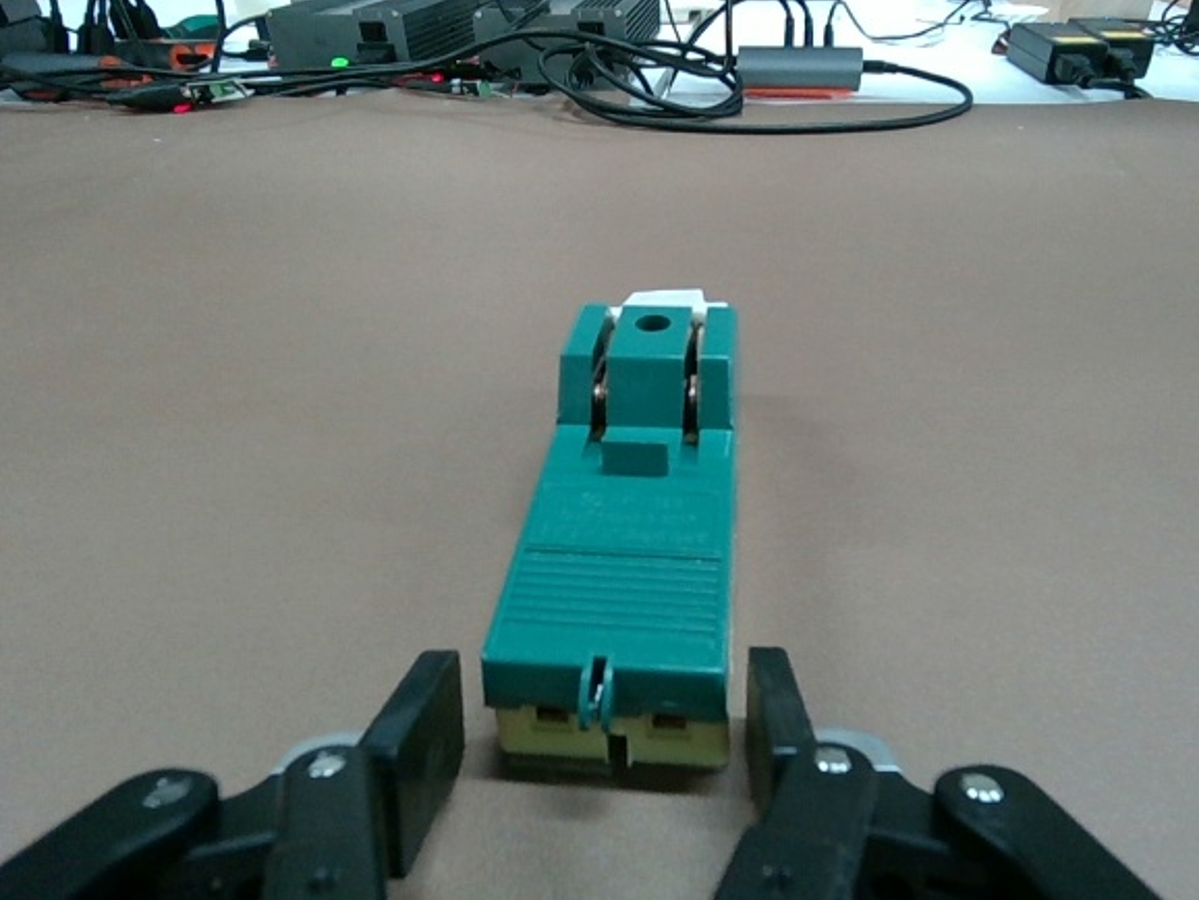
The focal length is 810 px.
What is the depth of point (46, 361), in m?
0.28
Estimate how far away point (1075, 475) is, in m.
0.22
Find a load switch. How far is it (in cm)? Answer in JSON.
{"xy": [623, 538], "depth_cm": 16.1}
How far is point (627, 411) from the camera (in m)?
0.19
